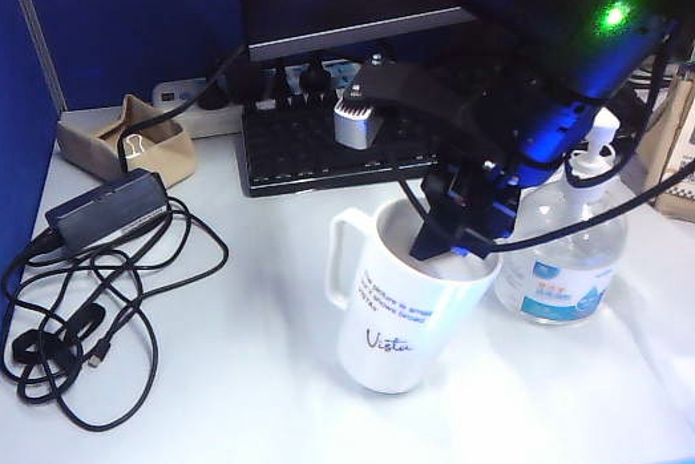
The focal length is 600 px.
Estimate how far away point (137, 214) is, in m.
0.607
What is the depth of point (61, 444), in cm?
44.8
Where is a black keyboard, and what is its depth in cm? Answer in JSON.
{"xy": [294, 156], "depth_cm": 64.9}
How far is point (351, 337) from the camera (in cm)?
43.1
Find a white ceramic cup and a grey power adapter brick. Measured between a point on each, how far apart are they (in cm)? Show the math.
White ceramic cup: at (407, 305), depth ≈ 37.0 cm
Grey power adapter brick: at (124, 205), depth ≈ 59.5 cm
Difference in the image plane ≈ 24.9 cm
Depth difference = 59.5 − 37.0 = 22.5 cm
Distance = √(difference in the image plane² + depth difference²) = √(24.9² + 22.5²) = 33.6 cm
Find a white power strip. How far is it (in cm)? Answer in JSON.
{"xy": [203, 122], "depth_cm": 72.5}
